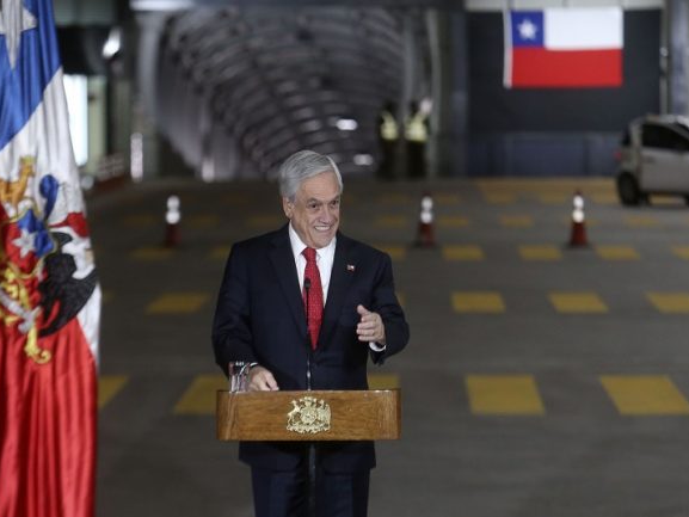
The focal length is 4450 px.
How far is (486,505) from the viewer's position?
81.2 ft

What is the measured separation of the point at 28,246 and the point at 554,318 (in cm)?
2641

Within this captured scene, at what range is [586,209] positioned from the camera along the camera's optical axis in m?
79.4

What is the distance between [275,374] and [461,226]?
183 ft

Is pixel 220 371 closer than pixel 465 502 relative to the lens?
No

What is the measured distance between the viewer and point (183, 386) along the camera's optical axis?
35.3m

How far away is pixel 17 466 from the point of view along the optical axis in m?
18.1

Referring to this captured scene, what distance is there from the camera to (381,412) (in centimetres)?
1478

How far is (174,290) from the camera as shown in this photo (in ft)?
166

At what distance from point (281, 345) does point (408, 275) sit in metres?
38.3

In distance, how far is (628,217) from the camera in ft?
245

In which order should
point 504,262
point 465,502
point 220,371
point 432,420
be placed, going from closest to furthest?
point 465,502 → point 432,420 → point 220,371 → point 504,262

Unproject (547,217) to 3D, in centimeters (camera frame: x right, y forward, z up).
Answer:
(344, 7530, 69)

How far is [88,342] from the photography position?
18205 mm

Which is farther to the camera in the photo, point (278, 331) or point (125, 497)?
point (125, 497)

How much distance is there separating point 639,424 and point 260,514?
598 inches

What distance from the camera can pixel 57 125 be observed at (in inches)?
722

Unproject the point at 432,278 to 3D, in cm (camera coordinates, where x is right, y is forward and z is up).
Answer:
(106, 5314, -24)

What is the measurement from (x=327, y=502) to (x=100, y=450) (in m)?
13.3

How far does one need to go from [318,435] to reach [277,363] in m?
0.93

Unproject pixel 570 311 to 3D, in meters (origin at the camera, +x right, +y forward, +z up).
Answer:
(2.32, 45.69, -0.54)

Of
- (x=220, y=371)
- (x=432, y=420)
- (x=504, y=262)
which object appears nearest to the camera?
(x=432, y=420)

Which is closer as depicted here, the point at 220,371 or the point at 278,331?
the point at 278,331
